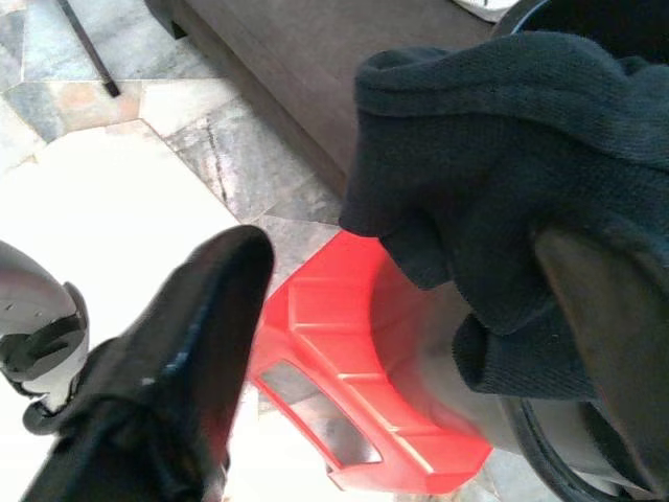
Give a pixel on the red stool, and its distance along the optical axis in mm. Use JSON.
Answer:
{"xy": [345, 366], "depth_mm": 402}

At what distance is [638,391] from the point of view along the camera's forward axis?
70mm

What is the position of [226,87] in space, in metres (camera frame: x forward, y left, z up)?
(1.047, 0.271, 0.397)

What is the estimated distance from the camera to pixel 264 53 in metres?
0.690

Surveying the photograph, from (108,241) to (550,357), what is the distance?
0.892m

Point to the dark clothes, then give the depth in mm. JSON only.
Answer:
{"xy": [502, 157], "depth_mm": 106}

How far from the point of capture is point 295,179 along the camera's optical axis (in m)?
0.974

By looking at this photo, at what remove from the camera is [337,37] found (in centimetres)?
61.7

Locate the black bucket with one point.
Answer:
[617,23]

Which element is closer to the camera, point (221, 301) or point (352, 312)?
point (221, 301)

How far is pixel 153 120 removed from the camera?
97.1 centimetres

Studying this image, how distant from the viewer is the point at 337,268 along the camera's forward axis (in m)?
0.445

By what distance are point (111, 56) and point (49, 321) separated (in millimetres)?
876

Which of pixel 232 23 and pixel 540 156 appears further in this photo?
pixel 232 23

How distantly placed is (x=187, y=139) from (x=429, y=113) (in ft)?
3.121

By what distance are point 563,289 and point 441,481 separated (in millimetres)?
369

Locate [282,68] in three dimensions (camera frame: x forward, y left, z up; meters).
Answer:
(0.680, 0.085, 0.289)

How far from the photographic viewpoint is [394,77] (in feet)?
0.380

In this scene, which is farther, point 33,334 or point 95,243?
point 95,243

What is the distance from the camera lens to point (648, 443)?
6.7 cm
